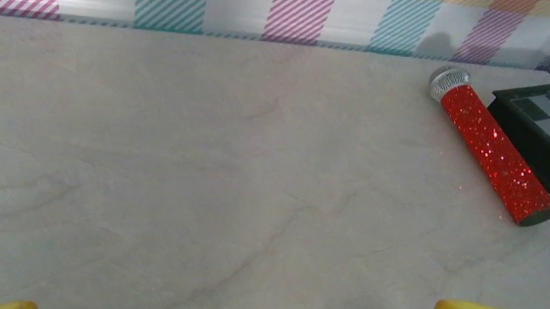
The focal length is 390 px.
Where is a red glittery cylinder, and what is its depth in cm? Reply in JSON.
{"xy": [516, 184], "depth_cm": 41.0}
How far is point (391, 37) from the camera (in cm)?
59.2
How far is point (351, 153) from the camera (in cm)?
42.1
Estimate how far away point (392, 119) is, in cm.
48.1
